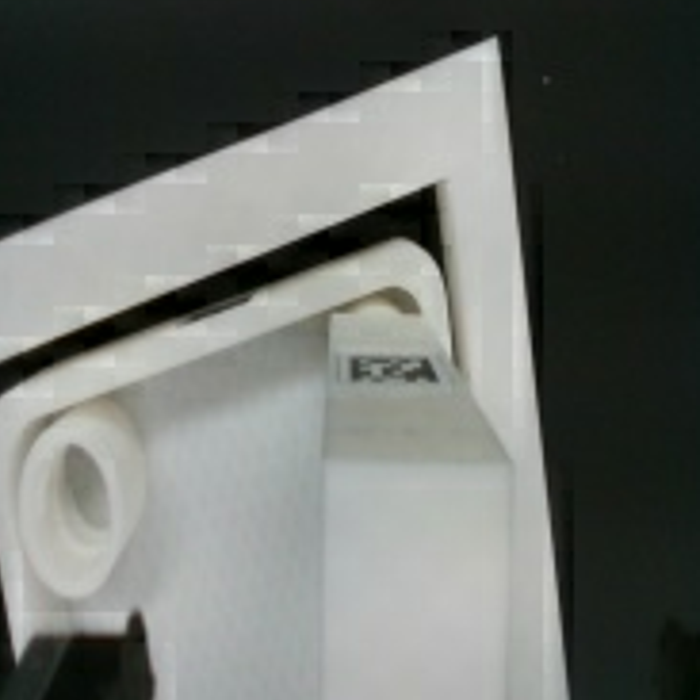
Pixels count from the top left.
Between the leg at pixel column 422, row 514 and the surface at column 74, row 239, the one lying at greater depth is the surface at column 74, row 239.
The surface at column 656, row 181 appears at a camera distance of 219 millimetres.
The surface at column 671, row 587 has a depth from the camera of 231 millimetres.
